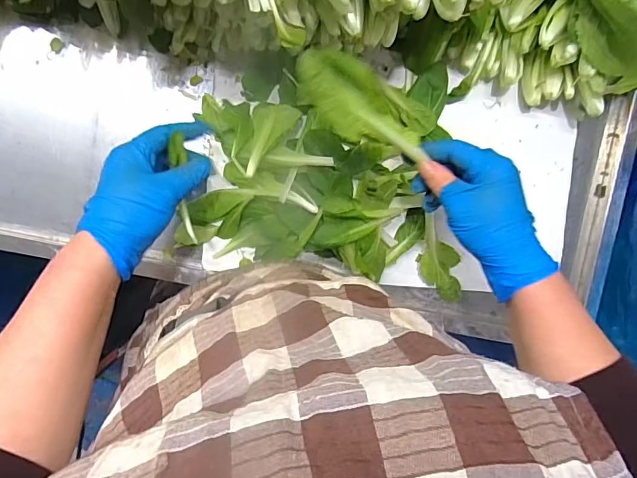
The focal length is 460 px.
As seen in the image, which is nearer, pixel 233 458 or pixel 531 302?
pixel 233 458

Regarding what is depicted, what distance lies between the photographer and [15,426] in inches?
11.34

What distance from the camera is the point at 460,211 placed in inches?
15.51

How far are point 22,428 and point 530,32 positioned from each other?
0.575m

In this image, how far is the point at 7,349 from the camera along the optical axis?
0.306 m

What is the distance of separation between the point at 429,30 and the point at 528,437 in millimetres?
448

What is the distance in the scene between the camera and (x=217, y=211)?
0.507 meters

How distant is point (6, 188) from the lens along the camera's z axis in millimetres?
527

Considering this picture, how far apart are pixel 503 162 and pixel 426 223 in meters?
0.155

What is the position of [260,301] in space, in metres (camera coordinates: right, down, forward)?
(-0.042, 0.045, 0.329)

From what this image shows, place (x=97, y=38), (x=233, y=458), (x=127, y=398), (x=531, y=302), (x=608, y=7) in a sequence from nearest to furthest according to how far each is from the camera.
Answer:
(x=233, y=458) < (x=127, y=398) < (x=531, y=302) < (x=608, y=7) < (x=97, y=38)

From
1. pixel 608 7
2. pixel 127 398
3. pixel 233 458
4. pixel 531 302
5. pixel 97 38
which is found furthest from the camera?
pixel 97 38

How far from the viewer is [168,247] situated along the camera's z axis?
1.756 ft

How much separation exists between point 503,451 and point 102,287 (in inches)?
11.31

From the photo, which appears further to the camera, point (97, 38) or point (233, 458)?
point (97, 38)

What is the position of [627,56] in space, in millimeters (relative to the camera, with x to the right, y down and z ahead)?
(308, -182, 456)

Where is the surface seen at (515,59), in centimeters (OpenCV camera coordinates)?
(21.4, -19.6, 49.8)

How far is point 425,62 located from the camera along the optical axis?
0.519m

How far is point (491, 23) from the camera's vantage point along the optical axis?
505 millimetres

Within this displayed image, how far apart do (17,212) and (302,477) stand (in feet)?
1.691

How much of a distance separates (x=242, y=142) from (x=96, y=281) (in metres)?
0.217

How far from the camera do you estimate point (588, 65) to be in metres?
0.474

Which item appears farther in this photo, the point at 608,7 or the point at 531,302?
the point at 608,7
